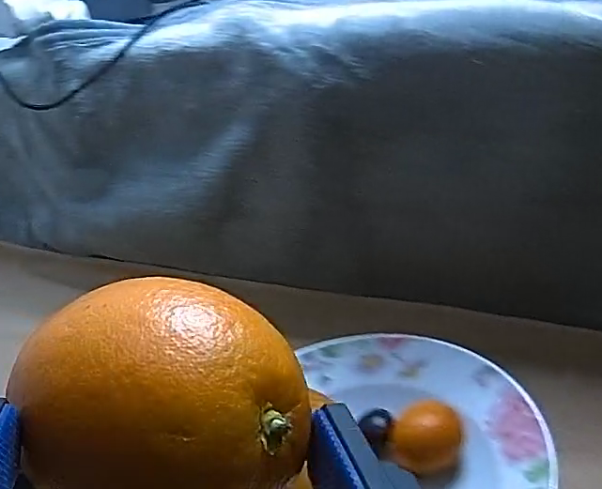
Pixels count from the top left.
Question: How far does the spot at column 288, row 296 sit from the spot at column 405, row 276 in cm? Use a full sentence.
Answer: The estimated distance from the spot at column 288, row 296 to the spot at column 405, row 276 is 8.3 centimetres.

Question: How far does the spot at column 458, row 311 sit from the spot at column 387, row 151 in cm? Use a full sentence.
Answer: The estimated distance from the spot at column 458, row 311 to the spot at column 387, row 151 is 10.9 centimetres.

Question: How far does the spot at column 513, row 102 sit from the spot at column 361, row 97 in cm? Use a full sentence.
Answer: The estimated distance from the spot at column 513, row 102 to the spot at column 361, row 97 is 8.0 centimetres.

